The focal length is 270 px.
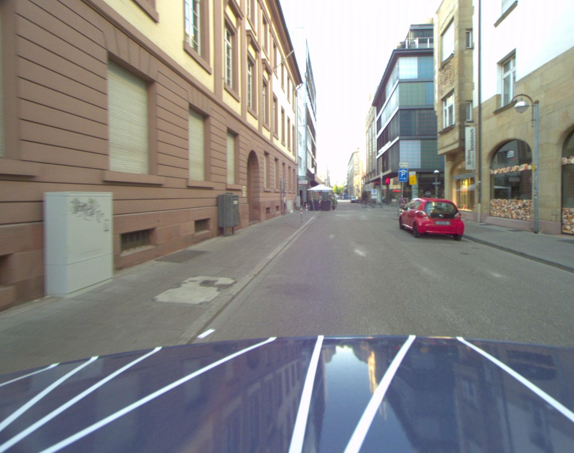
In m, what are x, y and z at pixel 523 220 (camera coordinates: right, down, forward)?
(9.35, -0.22, 9.59)

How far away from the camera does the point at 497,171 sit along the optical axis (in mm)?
11003

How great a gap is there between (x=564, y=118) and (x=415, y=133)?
21.7 m

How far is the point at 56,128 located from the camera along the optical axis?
435 centimetres

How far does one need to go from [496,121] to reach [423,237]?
676 centimetres

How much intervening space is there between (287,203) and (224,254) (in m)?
15.0

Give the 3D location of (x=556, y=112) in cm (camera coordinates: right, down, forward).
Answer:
(869, -365, 735)

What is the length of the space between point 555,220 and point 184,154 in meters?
11.7

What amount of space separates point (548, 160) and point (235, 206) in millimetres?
10833

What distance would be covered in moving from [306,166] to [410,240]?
94.8 feet

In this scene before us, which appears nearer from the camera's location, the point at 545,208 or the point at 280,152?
the point at 545,208

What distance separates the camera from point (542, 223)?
8350 mm

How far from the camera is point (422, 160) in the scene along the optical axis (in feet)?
88.3

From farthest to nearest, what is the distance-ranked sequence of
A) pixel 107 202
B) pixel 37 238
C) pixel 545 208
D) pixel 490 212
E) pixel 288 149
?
1. pixel 288 149
2. pixel 490 212
3. pixel 545 208
4. pixel 107 202
5. pixel 37 238

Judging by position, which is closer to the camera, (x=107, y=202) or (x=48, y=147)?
(x=48, y=147)

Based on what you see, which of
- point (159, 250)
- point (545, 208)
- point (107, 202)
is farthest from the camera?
point (545, 208)

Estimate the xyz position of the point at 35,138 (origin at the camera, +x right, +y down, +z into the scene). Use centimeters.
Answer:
(-341, -123, 410)

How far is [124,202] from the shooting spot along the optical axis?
5.71m

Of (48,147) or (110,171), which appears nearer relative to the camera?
(48,147)

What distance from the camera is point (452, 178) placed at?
15622mm

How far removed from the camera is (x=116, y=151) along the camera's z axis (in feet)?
18.9

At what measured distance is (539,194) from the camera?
8.20 meters

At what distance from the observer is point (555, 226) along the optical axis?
7.81 metres
